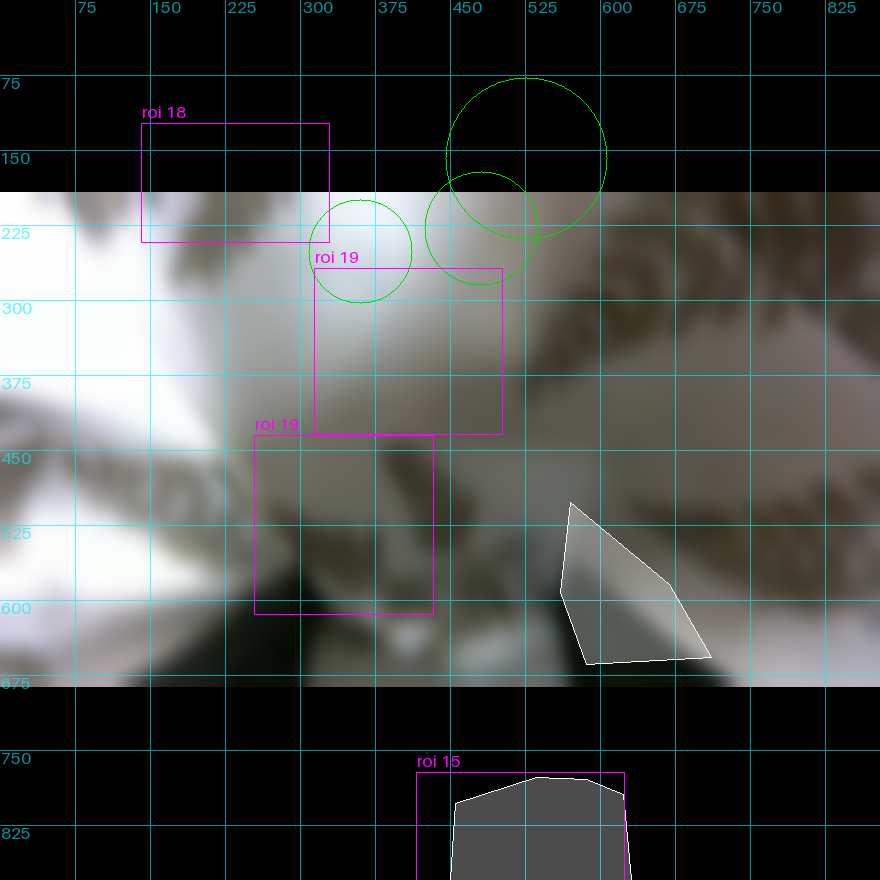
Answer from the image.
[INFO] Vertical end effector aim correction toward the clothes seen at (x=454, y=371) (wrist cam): Up.
